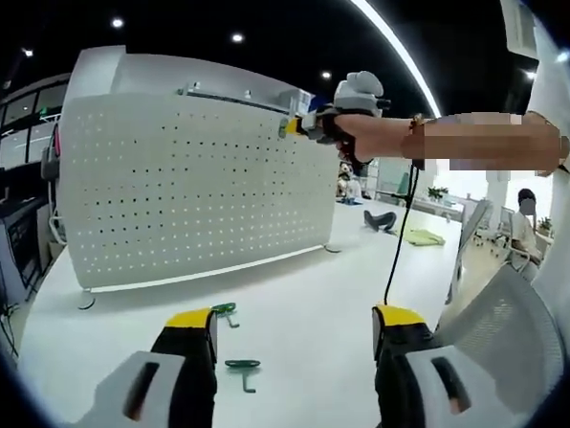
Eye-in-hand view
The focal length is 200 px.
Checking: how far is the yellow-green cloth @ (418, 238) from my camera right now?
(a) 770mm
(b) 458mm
(a)
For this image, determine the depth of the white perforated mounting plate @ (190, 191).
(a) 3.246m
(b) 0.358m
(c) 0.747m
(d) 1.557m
(b)
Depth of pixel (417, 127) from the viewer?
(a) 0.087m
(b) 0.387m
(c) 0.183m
(c)
